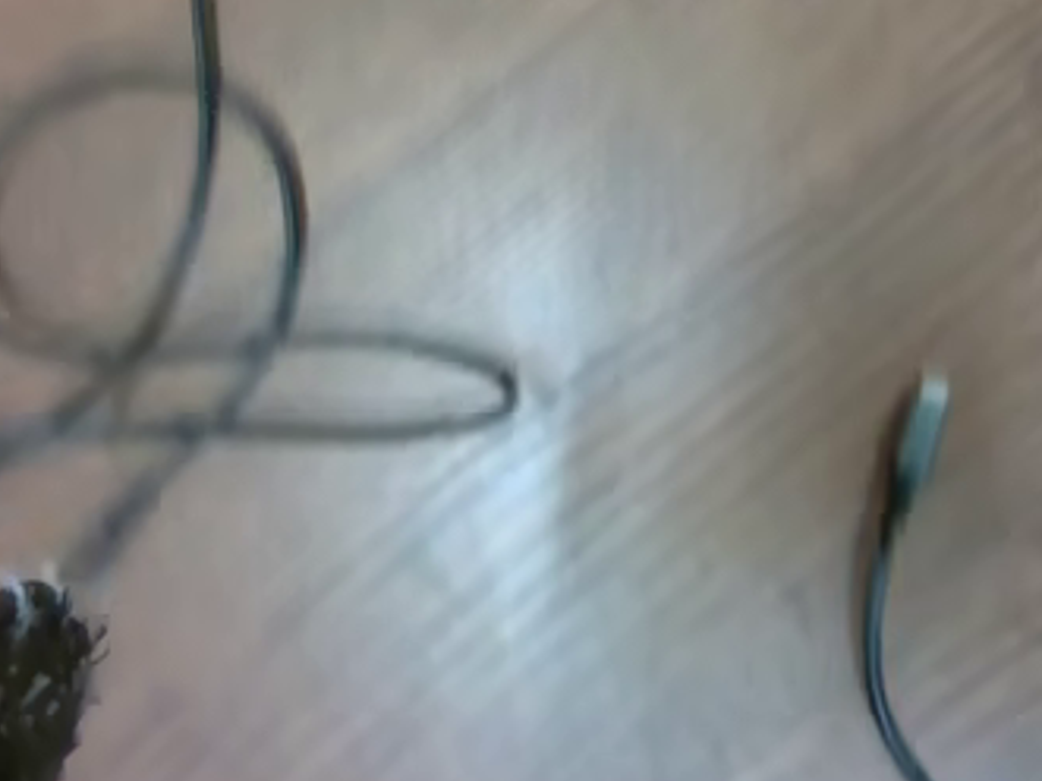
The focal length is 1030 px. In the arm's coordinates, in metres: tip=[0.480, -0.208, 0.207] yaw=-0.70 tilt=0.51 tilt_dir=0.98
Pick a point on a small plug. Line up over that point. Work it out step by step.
Small plug: at (905, 448)
Going straight down, the gripper lands at: (652, 440)
Error right in the picture ≈ 0.074 m
Error up in the picture ≈ -0.002 m
Picture right, in the arm's axes = (cos(yaw), sin(yaw)) = (cos(-0.70), sin(-0.70)) = (0.765, -0.644)
Picture up, in the arm's axes = (-sin(yaw), cos(yaw)) = (0.644, 0.765)
Move = error right × picture right + error up × picture up = 0.074 × (0.765, -0.644) + (-0.002) × (0.644, 0.765) = (0.055, -0.049) m
New position = tip + move = (0.480, -0.208) + (0.055, -0.049) = (0.535, -0.257) m
Distance to move = √(0.055² + (-0.049)²) = 0.074 m
Lined up to begin with (within 0.02 m)? 0.074 ≥ 0.02, so no
